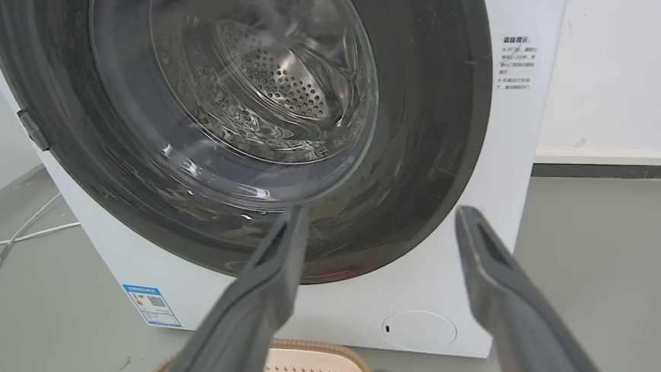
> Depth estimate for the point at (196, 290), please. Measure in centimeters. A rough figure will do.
about 64 cm
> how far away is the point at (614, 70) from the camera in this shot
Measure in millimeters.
about 818 mm
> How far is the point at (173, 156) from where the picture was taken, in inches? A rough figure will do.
about 19 in
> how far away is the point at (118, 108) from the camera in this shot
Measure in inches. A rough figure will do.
about 18 in
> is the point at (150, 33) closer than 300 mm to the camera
no
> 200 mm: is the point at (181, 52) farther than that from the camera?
yes
